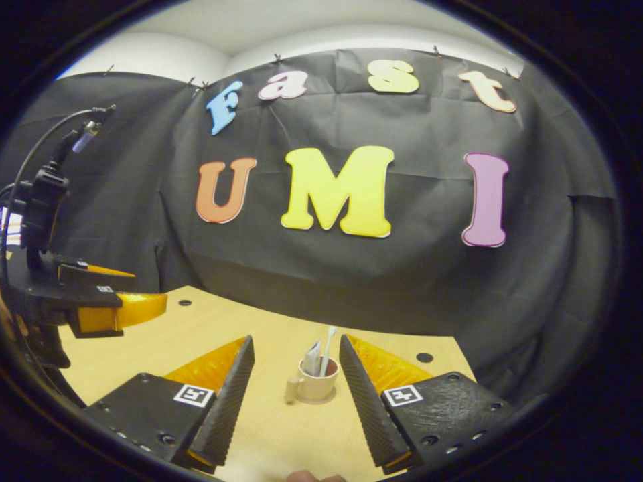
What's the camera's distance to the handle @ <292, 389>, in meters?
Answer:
0.304 meters
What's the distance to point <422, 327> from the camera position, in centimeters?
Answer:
59.9 centimeters
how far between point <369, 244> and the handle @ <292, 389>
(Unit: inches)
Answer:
18.8 inches
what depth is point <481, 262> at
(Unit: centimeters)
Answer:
49.3 centimeters
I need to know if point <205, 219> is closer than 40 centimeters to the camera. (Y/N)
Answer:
N
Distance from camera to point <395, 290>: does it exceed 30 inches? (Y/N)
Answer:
N
